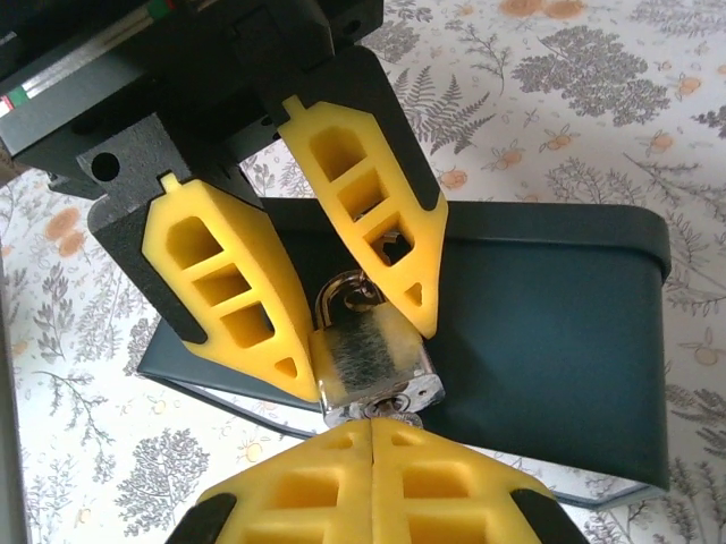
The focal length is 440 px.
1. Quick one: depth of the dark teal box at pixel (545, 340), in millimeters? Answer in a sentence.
The dark teal box at pixel (545, 340) sits 116 millimeters from the camera.
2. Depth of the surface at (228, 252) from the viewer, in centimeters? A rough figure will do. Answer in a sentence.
The surface at (228, 252) has a depth from the camera of 10 centimeters.
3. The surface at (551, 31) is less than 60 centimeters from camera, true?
yes
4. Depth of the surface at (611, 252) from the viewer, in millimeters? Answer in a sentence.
The distance between the lens and the surface at (611, 252) is 122 millimeters.
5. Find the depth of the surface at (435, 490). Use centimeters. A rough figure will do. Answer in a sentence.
The depth of the surface at (435, 490) is 7 centimeters.
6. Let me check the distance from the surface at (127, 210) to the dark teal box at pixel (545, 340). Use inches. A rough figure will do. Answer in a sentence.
Between the surface at (127, 210) and the dark teal box at pixel (545, 340), the distance is 4 inches.
